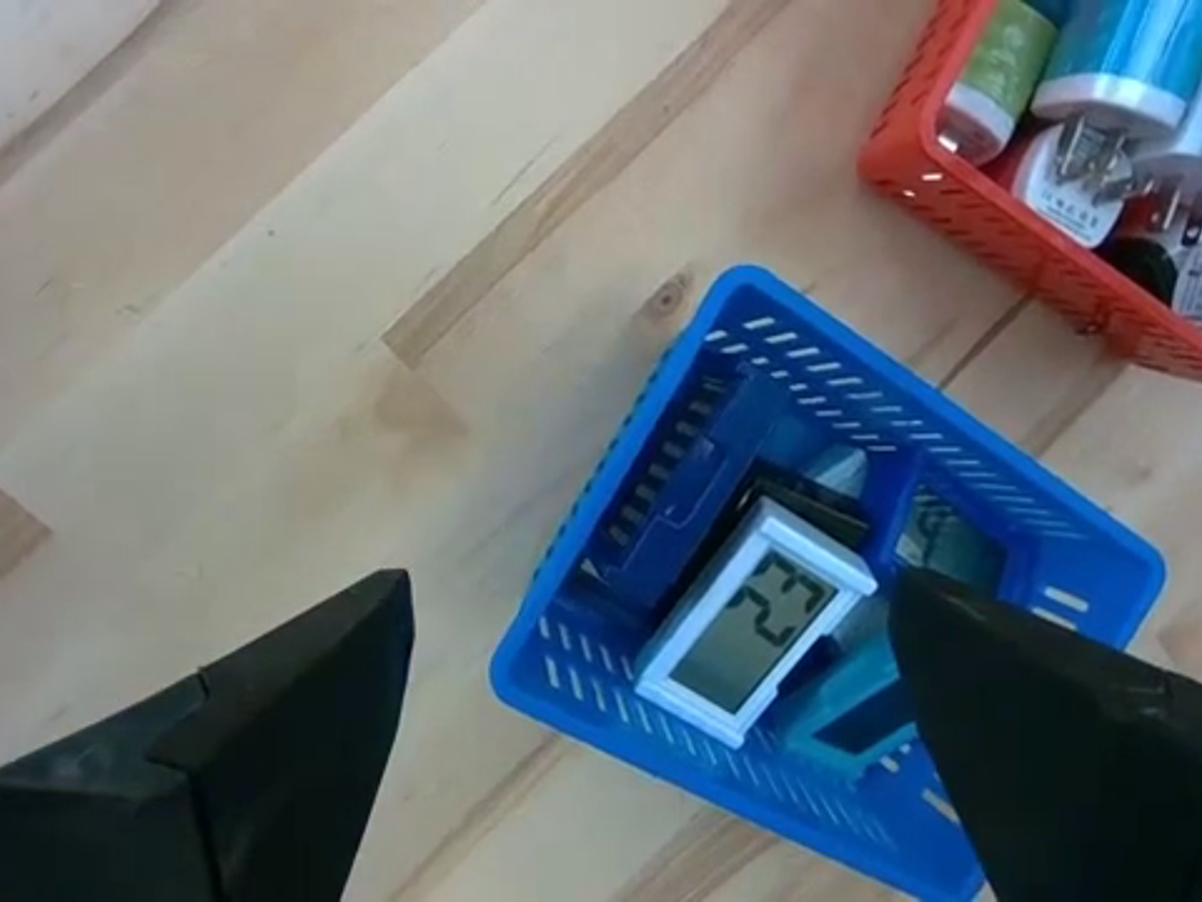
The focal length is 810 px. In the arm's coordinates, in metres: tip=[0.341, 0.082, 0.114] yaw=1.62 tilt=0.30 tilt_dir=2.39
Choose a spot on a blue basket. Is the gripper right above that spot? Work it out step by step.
Blue basket: at (639, 539)
Going straight down, the gripper lands at: (524, 463)
Gap right in the image ≈ 0.019 m
Gap up in the image ≈ -0.011 m
Image right, in the arm's axes = (cos(yaw), sin(yaw)) = (cos(1.62), sin(1.62)) = (-0.049, 0.999)
Image up, in the arm's axes = (-sin(yaw), cos(yaw)) = (-0.999, -0.049)
Move = gap right * image right + gap up * image up = 0.019 * (-0.049, 0.999) + (-0.011) * (-0.999, -0.049) = (0.010, 0.020) m
Target = tip + move = (0.341, 0.082) + (0.010, 0.020) = (0.351, 0.102) m
Length of the move = sqrt(0.010^2 + 0.020^2) = 0.022 m
Lined up (within 0.02 m)? 0.022 >= 0.02, so no
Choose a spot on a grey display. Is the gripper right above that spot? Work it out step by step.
Grey display: at (757, 615)
Going straight down, the gripper lands at: (524, 463)
Gap right in the image ≈ 0.056 m
Gap up in the image ≈ -0.037 m
Image right, in the arm's axes = (cos(yaw), sin(yaw)) = (cos(1.62), sin(1.62)) = (-0.049, 0.999)
Image up, in the arm's axes = (-sin(yaw), cos(yaw)) = (-0.999, -0.049)
Move = gap right * image right + gap up * image up = 0.056 * (-0.049, 0.999) + (-0.037) * (-0.999, -0.049) = (0.034, 0.058) m
Target = tip + move = (0.341, 0.082) + (0.034, 0.058) = (0.375, 0.140) m
Length of the move = sqrt(0.034^2 + 0.058^2) = 0.067 m
Lined up (within 0.02 m)? 0.067 >= 0.02, so no
